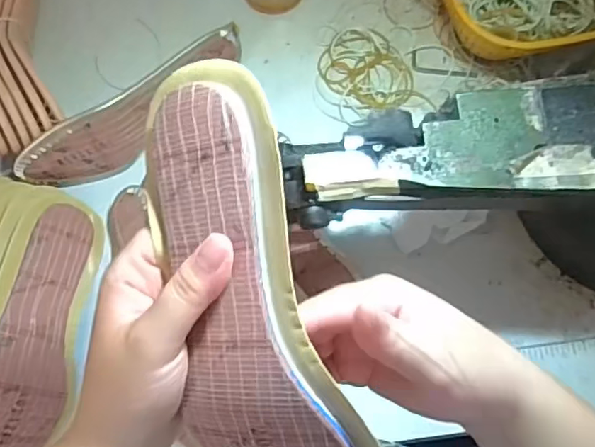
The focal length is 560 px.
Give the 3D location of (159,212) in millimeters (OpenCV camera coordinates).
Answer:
(-68, -6, 277)

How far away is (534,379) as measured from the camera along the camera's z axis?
29.4cm

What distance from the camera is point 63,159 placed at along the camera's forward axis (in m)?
0.50

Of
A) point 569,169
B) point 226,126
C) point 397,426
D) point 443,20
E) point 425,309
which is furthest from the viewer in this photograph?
point 443,20

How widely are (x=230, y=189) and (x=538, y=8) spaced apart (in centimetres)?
38.8

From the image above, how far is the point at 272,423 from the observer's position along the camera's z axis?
25.5cm

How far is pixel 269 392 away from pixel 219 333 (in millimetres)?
36

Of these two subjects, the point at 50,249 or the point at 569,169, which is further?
the point at 50,249

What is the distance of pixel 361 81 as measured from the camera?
0.56 m

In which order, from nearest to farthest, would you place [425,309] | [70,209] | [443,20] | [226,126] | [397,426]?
1. [226,126]
2. [425,309]
3. [397,426]
4. [70,209]
5. [443,20]

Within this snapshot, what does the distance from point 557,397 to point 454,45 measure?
37.7cm

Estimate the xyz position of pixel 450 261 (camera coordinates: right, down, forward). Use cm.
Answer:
(14.2, 3.5, 52.9)

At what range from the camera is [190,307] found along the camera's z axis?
252mm

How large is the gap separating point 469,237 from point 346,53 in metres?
0.22

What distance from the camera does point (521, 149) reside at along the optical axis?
0.35 m

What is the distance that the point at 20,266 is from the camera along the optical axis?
471 millimetres

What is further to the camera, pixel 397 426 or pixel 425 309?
pixel 397 426

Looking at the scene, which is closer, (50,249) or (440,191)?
(440,191)

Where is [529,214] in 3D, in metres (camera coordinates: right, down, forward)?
(0.214, -0.009, 0.525)

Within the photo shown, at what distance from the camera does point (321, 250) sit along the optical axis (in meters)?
0.50

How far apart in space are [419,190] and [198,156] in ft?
0.52

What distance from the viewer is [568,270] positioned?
521 millimetres

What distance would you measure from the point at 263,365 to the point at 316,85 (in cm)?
36.5
